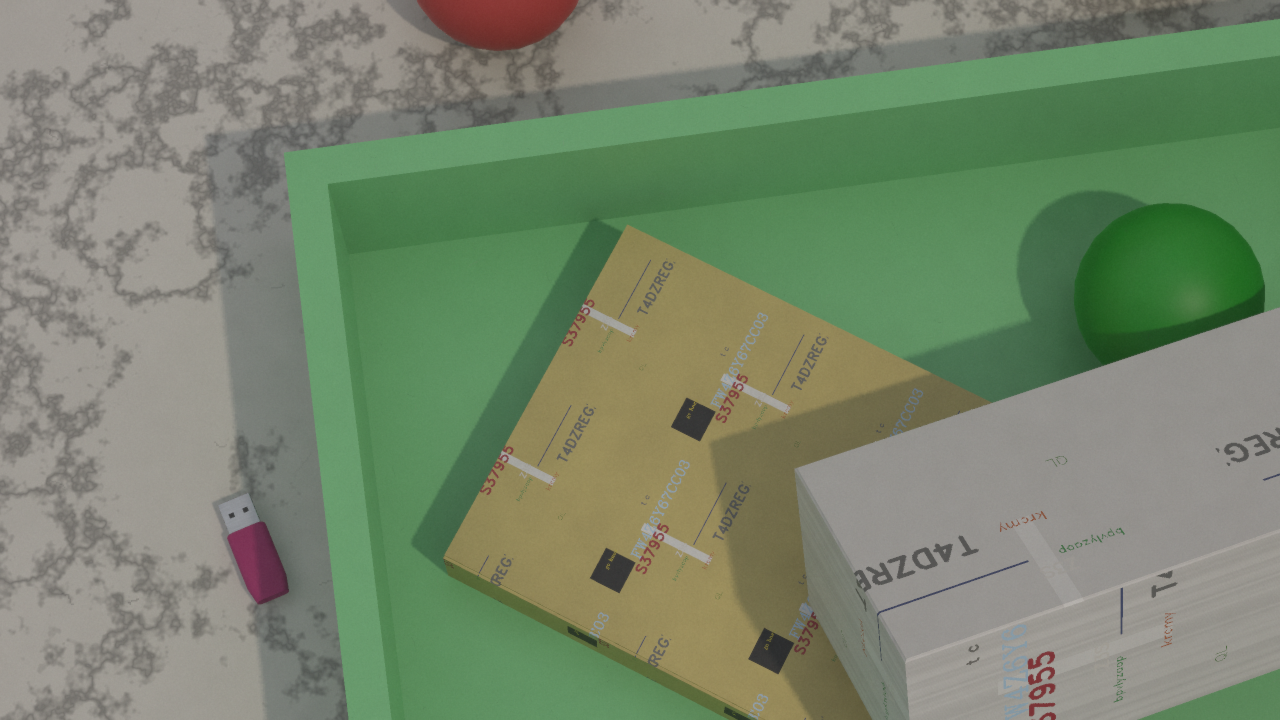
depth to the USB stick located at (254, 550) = 93 cm
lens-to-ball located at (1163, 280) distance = 90 cm
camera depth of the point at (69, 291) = 97 cm
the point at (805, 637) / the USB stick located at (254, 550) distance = 20 cm
